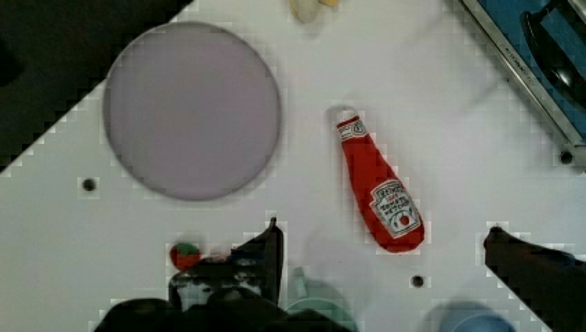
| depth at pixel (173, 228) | 59.7 centimetres |
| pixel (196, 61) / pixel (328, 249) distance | 32.0 centimetres |
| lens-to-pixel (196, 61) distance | 59.5 centimetres |
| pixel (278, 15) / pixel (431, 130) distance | 26.9 centimetres |
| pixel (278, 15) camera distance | 59.9 centimetres |
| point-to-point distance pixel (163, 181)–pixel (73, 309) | 21.8 centimetres |
